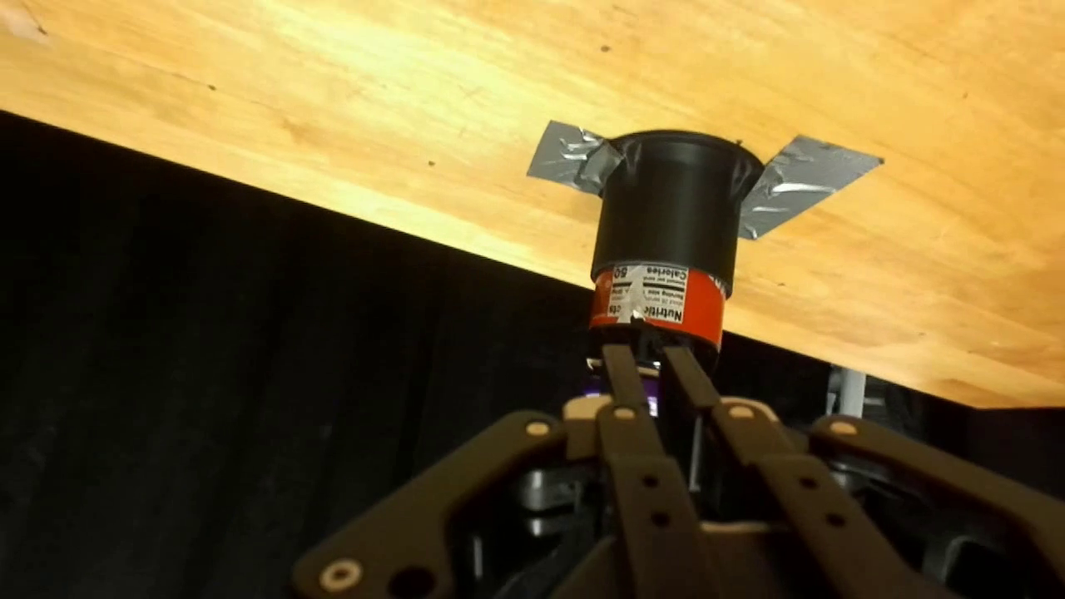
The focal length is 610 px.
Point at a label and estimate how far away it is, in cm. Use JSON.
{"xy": [667, 298], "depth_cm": 31.2}
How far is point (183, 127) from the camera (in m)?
0.418
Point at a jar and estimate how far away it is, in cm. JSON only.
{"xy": [707, 311], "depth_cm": 31.9}
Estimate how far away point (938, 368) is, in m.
0.681
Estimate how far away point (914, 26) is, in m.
0.230
